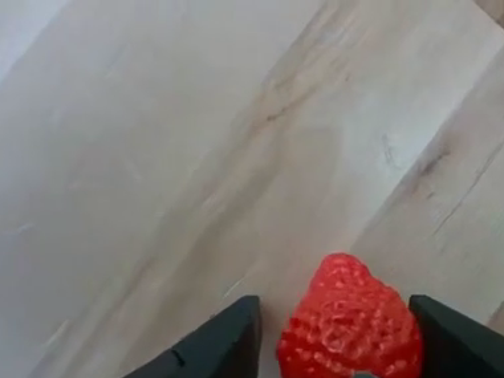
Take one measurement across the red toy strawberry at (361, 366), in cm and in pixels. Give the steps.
True size ≈ 3.1 cm
Edge pixels: (277, 358), (419, 372)
Size in the image = sqrt((419 - 277)^2 + (372 - 358)^2) = 143 px
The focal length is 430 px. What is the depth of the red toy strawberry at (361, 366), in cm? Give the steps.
Depth = focal length * true size / size in the image = 430 * 3.1 / 143 = 9.3 cm
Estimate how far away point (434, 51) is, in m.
0.117
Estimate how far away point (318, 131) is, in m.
0.113
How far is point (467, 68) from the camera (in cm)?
11.8
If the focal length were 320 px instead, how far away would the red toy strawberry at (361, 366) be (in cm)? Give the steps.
Depth = focal length * true size / size in the image = 320 * 3.1 / 143 = 6.9 cm
